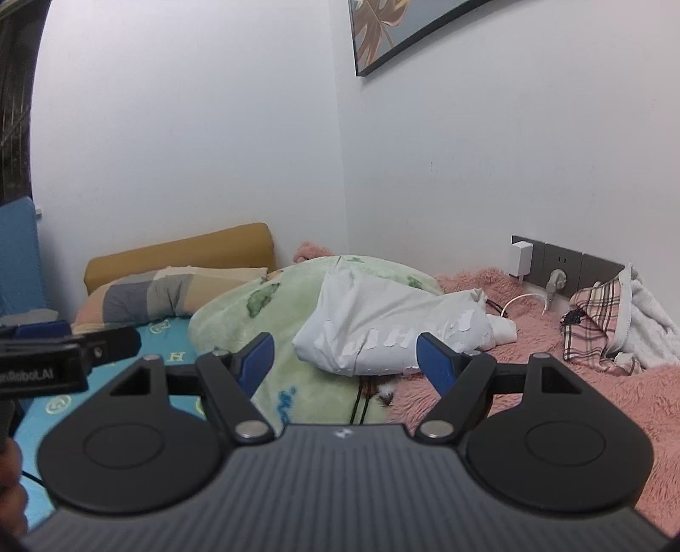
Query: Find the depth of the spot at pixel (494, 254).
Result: The camera is 641 mm from the spot at pixel (494, 254).
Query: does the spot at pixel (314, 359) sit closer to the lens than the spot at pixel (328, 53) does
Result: yes
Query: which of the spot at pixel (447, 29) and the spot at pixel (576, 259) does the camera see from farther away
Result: The spot at pixel (447, 29) is farther.
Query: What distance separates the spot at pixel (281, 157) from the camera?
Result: Its depth is about 1279 mm.
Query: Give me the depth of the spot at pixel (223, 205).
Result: 1240 mm, roughly.
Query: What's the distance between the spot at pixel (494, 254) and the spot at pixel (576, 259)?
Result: The distance is about 220 mm.
